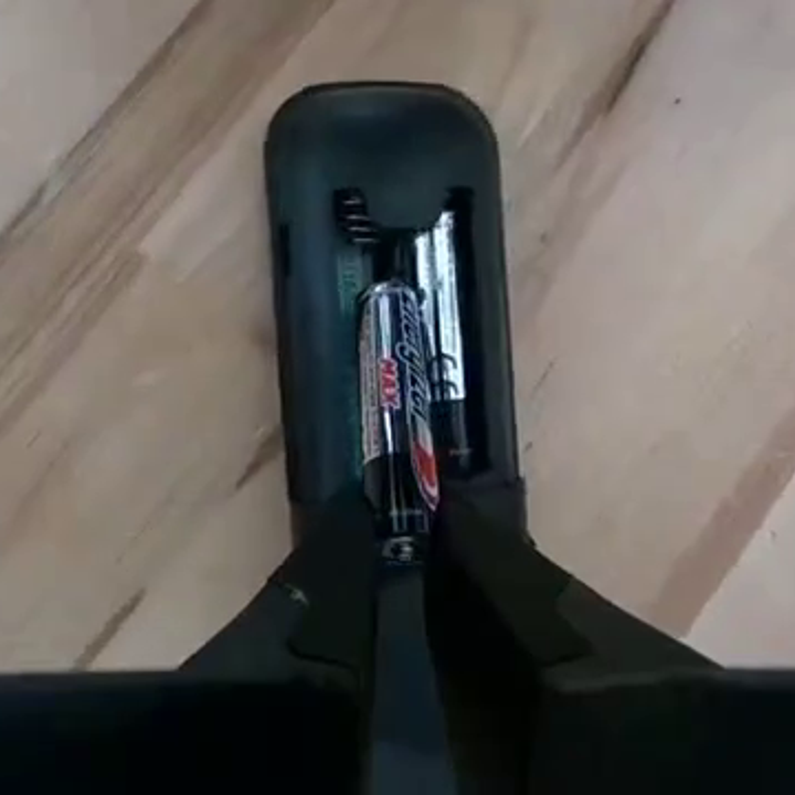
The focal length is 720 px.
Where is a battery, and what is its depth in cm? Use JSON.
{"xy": [400, 420], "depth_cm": 10.4}
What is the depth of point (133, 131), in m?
0.125
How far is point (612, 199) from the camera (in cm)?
14.2
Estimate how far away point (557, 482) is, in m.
0.140
